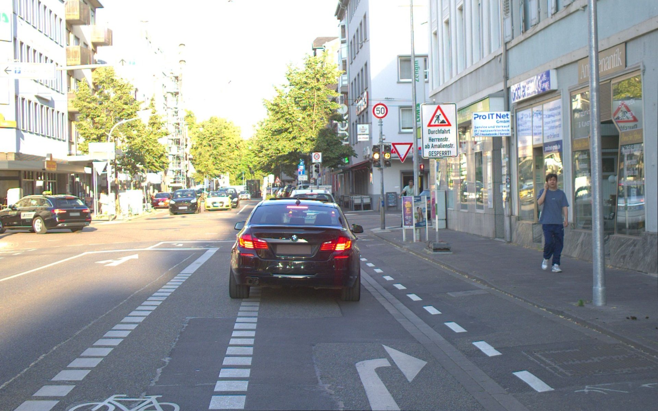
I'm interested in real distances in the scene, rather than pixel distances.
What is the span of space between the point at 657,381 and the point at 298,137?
6740 cm

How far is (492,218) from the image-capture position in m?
33.6

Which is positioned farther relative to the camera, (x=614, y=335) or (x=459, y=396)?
(x=614, y=335)

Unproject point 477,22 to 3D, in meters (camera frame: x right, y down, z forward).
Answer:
(4.52, -5.32, 35.20)

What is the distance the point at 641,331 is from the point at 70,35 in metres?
68.6

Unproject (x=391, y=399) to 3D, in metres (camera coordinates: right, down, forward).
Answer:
(0.50, 1.51, 8.98)

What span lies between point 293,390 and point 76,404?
1.71 meters

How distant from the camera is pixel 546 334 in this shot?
12.4 metres

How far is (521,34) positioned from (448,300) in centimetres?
1312

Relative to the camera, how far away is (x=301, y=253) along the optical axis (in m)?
15.8

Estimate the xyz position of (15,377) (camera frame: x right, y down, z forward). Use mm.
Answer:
(-2663, 1499, 10043)

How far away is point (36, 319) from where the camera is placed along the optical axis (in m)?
14.6

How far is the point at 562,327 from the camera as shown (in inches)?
507

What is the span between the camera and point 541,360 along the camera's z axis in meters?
10.8

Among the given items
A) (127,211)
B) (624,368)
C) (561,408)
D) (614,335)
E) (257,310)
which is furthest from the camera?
(127,211)

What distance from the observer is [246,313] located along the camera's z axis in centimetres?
1538

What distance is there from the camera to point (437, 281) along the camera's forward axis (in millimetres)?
20443

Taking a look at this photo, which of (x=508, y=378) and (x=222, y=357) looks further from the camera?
(x=222, y=357)

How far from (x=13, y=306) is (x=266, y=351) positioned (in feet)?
20.6

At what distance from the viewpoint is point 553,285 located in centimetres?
1799

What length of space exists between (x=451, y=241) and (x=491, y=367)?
22.0 metres

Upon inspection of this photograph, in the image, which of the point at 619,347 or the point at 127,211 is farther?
the point at 127,211

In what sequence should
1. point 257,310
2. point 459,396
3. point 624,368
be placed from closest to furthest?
point 459,396
point 624,368
point 257,310
